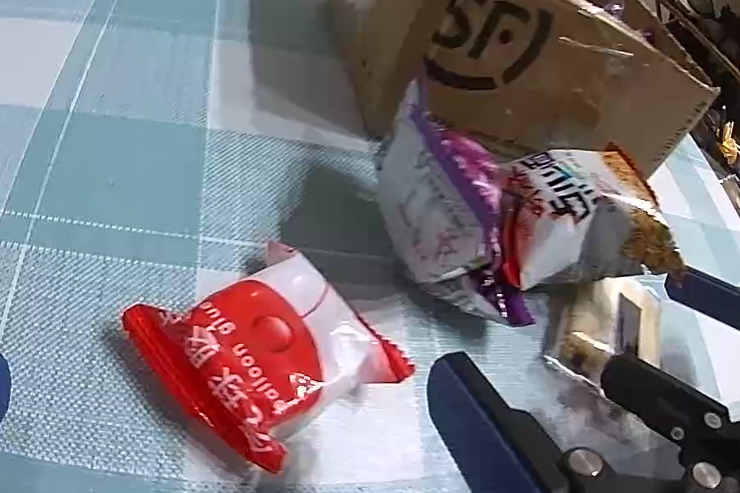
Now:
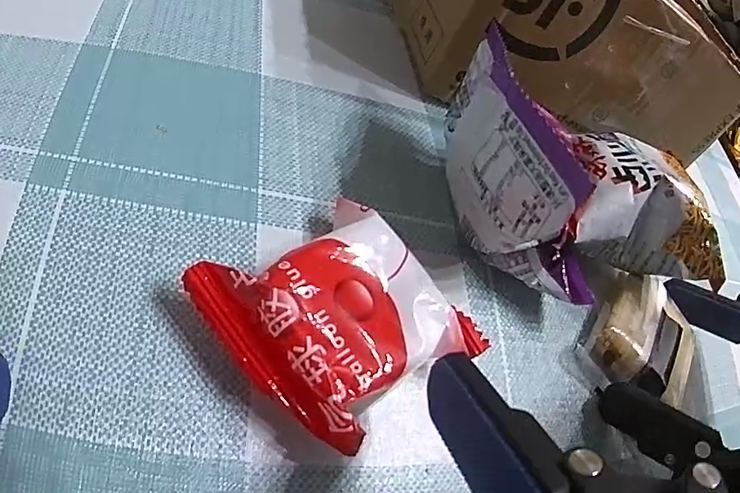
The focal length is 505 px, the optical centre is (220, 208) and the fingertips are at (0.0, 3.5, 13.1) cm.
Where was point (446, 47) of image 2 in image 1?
[382, 87]
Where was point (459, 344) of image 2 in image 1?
[384, 370]
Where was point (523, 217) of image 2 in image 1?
[441, 249]
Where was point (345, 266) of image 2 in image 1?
[264, 304]
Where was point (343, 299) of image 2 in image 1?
[260, 334]
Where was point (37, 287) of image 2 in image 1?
[3, 330]
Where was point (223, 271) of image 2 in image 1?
[154, 312]
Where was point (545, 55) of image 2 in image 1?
[481, 84]
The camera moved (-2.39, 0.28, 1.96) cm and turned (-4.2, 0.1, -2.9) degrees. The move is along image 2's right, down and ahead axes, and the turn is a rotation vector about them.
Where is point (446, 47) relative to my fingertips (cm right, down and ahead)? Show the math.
Match in image 1: (382, 87)
Lens distortion: too large to triangulate
Estimated depth ≈ 21.9 cm
Right of the camera ≈ 11.0 cm
Down from the camera ≈ -7.8 cm
From the fingertips = (right, down, depth) - fingertips = (11.0, -7.8, 21.9) - (0.0, 3.5, 13.1) = (11.0, -11.3, 8.8) cm
Between the fingers? no
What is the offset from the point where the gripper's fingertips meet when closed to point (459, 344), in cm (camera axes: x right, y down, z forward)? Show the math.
Match in image 1: (384, 370)
Lens distortion: too large to triangulate
Estimated depth ≈ 14.5 cm
Right of the camera ≈ 7.7 cm
Down from the camera ≈ 4.4 cm
From the fingertips = (right, down, depth) - fingertips = (7.7, 4.4, 14.5) - (0.0, 3.5, 13.1) = (7.7, 0.9, 1.4) cm
Between the fingers? no
